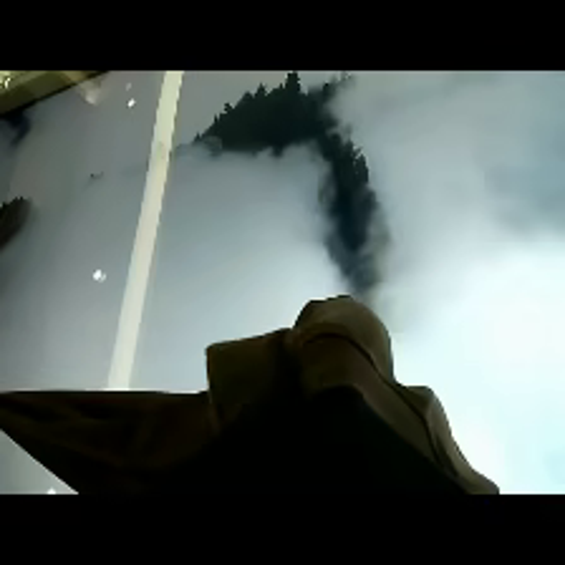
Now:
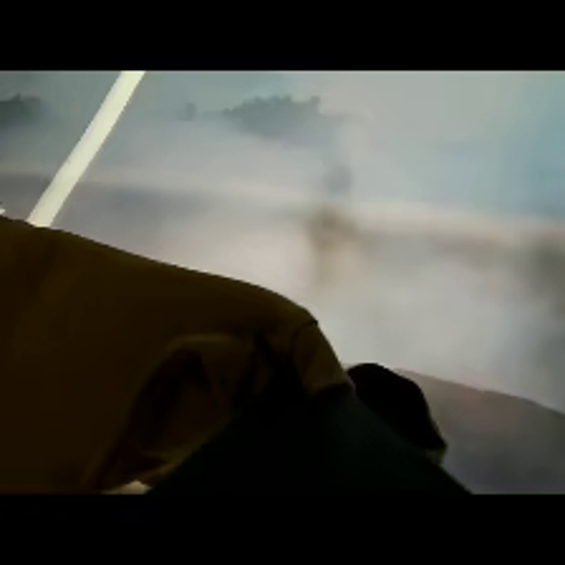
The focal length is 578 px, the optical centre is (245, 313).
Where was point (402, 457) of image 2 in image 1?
on the gripper
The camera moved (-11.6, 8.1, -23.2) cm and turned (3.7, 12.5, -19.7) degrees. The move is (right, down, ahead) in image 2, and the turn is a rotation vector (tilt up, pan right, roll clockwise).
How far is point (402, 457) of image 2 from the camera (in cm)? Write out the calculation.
In image 1: it moves with the camera, so can't triangulate
Depth ≈ 11.1 cm
